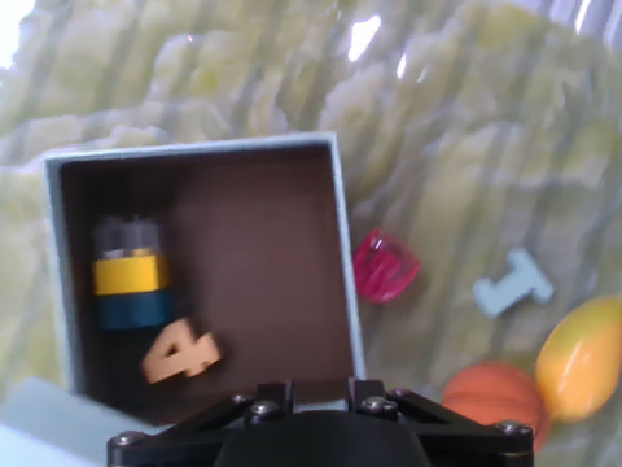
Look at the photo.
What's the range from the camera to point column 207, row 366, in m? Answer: 0.351 m
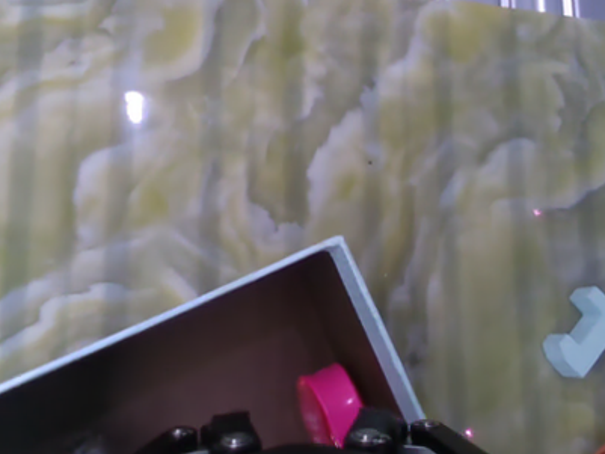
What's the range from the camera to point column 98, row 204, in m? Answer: 0.297 m
